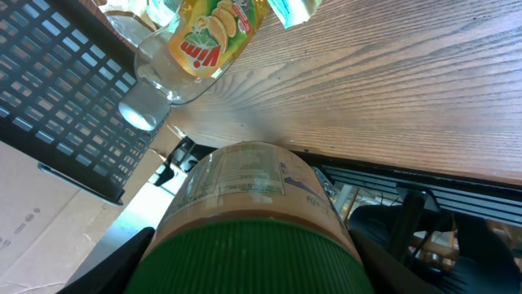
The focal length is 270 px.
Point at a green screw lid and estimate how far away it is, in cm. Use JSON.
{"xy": [243, 256], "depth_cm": 5.7}
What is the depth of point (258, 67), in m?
0.352
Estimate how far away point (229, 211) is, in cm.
6.9
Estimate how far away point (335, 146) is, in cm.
41.2
